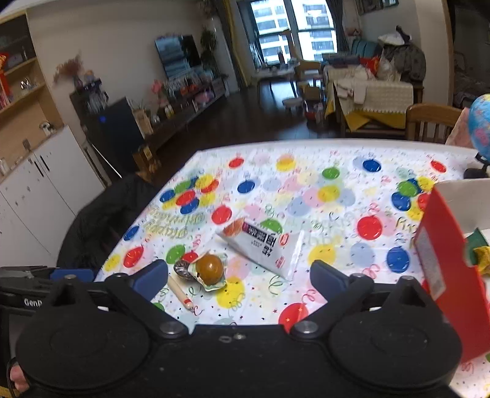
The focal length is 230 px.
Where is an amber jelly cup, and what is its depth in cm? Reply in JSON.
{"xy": [210, 269], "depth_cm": 30.3}
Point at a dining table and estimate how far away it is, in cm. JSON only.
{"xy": [306, 147], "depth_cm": 53.8}
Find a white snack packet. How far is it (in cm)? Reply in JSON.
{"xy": [263, 245], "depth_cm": 31.3}
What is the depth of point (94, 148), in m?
1.937
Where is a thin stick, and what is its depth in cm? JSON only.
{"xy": [179, 292], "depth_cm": 31.4}
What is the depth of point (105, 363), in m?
0.037
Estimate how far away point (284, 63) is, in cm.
326.3
